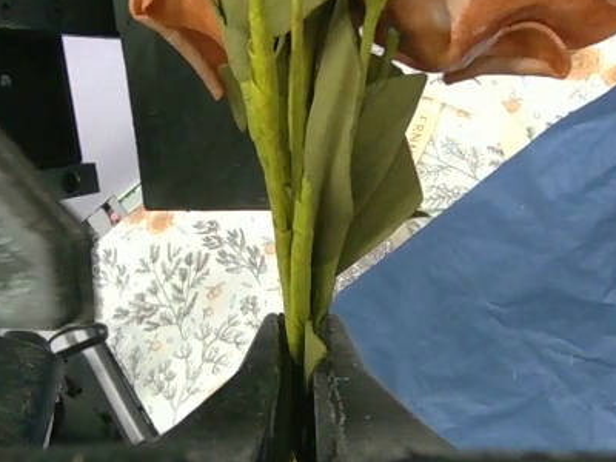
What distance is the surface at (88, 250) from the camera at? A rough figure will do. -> 8 cm
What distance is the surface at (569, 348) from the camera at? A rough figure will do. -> 43 cm
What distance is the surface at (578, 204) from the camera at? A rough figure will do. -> 48 cm
